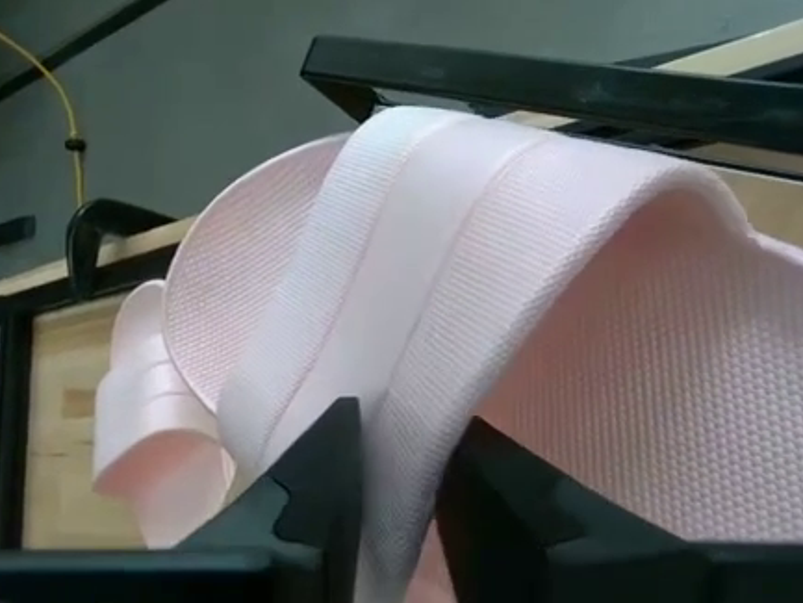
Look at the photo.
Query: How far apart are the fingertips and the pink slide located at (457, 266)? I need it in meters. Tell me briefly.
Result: About 0.031 meters.
